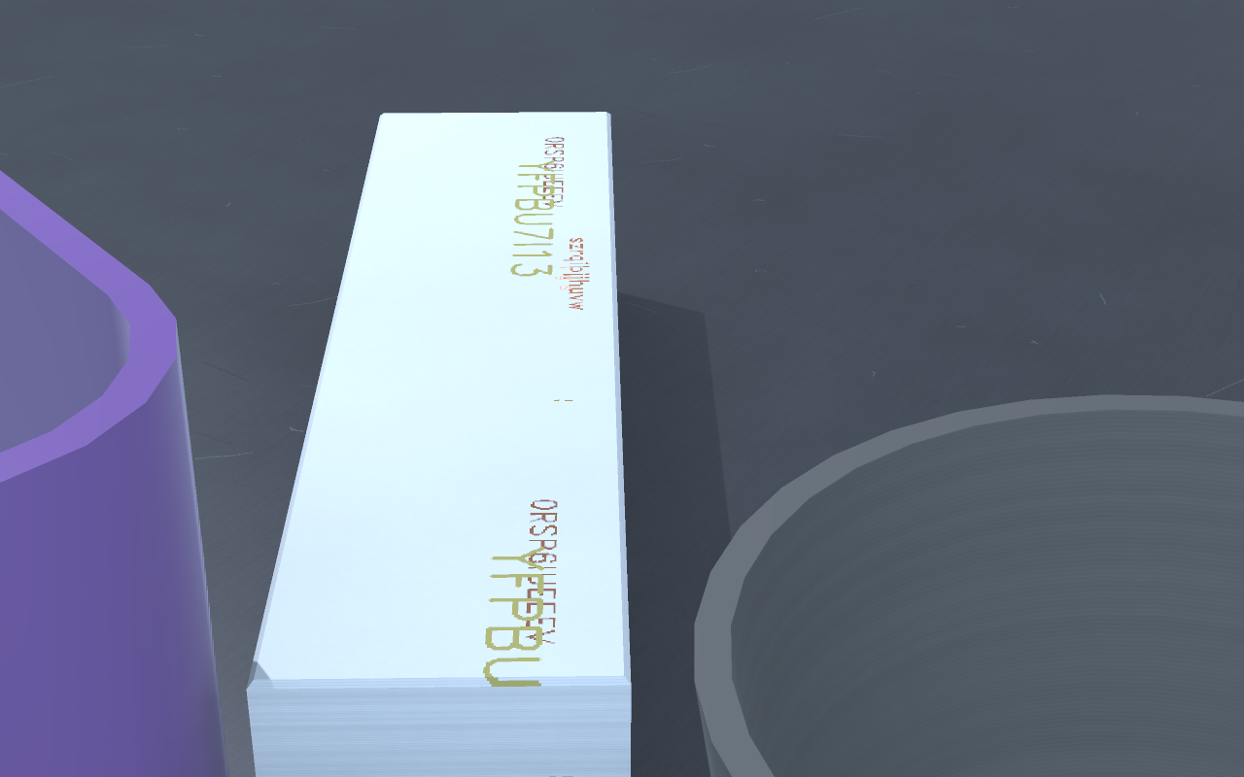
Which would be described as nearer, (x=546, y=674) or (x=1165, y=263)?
(x=546, y=674)

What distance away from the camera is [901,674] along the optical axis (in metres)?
0.203

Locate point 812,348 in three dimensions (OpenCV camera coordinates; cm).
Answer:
(3.7, -0.8, 39.7)

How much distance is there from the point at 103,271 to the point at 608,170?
145mm

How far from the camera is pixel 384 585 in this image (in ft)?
0.844

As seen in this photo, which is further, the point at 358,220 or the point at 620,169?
the point at 620,169

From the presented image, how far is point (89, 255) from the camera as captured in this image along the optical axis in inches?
9.79

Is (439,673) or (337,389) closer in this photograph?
(439,673)

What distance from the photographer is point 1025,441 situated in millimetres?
201

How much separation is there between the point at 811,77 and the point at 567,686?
314 millimetres

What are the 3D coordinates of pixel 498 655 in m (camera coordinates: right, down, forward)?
(-0.015, 0.032, 0.244)

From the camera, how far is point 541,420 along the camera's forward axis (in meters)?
0.294

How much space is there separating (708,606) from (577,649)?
76mm

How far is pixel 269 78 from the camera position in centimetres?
52.7

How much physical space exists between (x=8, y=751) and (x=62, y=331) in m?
0.060

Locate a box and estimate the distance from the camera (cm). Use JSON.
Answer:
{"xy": [461, 473], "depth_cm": 28.1}

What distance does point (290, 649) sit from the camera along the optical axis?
245 mm

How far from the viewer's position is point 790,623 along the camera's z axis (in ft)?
0.612
